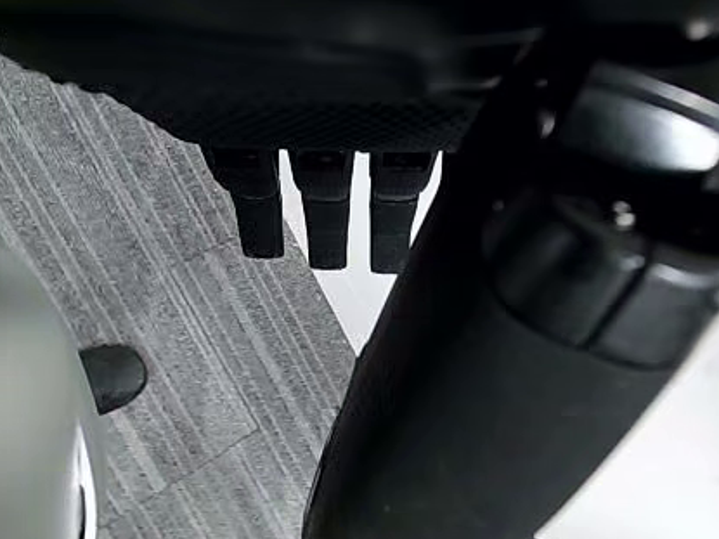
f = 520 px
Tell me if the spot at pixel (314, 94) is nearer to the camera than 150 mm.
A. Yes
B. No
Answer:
A
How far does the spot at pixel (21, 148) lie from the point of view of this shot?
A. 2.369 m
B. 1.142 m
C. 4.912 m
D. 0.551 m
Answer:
D
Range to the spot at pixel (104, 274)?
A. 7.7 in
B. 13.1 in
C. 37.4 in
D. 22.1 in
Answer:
D
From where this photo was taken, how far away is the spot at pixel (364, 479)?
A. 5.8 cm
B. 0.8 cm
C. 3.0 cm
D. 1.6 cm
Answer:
A
